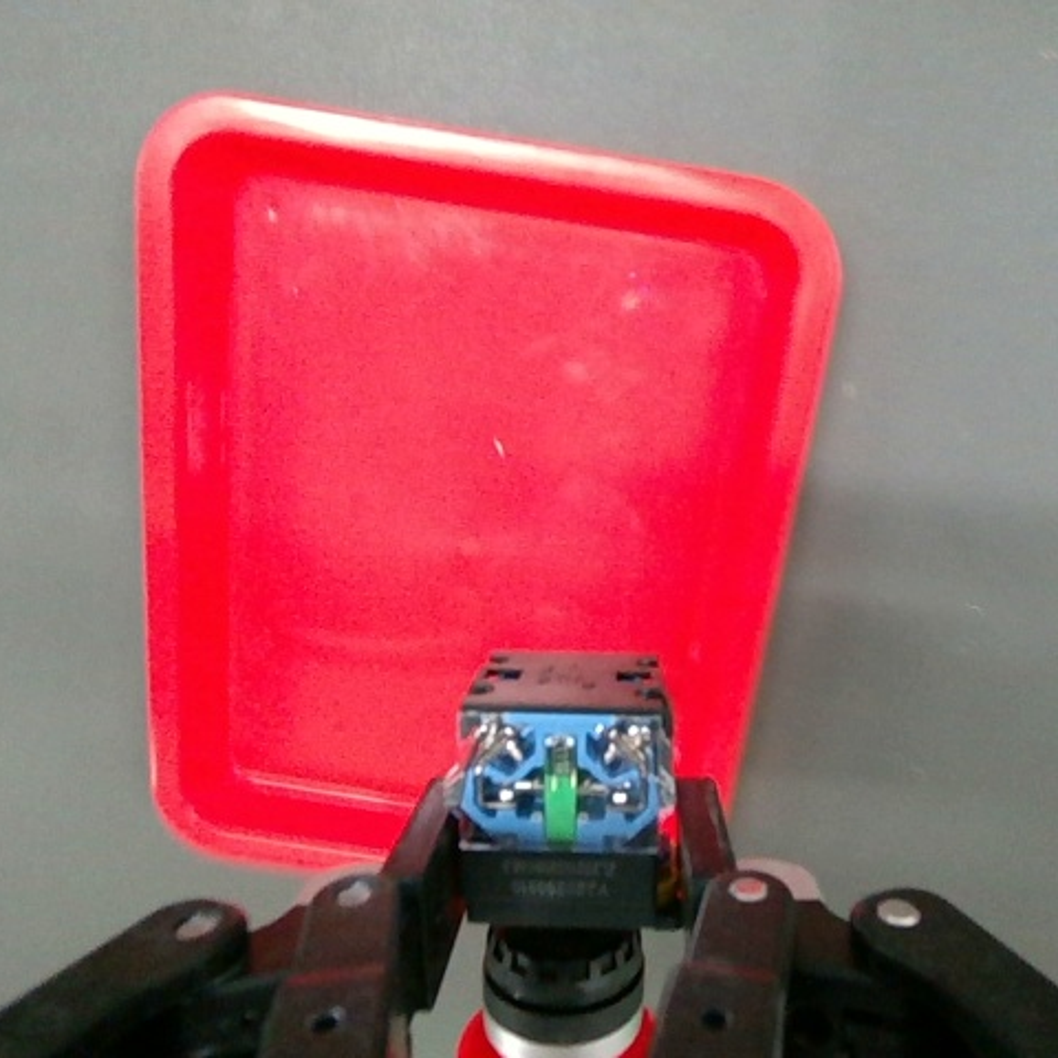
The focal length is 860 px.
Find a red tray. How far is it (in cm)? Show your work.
Position in the image: (481, 391)
Endpoints: (144, 463), (780, 562)
Size in pixels = √((780 − 144)² + (562 − 463)²) = 644 px
Real size ≈ 26.5 cm
Distance = focal length × real size ÷ size in pixels = 860 × 26.5 ÷ 644 = 35.4 cm
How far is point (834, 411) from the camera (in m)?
0.351
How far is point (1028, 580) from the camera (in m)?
0.370
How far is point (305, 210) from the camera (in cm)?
33.4
